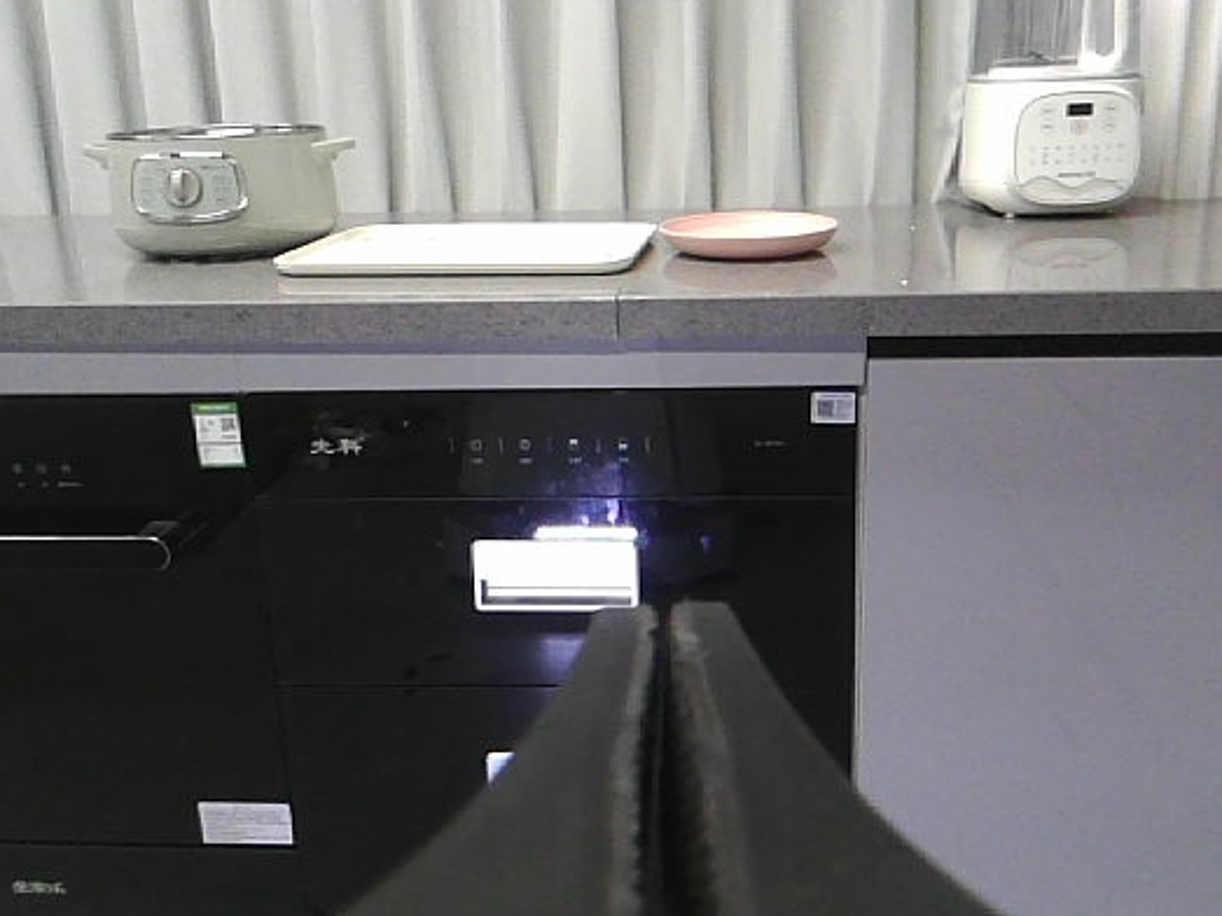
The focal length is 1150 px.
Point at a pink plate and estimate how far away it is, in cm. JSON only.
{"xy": [783, 237], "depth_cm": 119.5}
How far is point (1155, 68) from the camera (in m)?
1.557
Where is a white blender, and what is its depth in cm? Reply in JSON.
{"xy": [1052, 120], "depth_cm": 139.6}
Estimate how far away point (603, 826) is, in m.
0.076
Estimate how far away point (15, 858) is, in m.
1.296
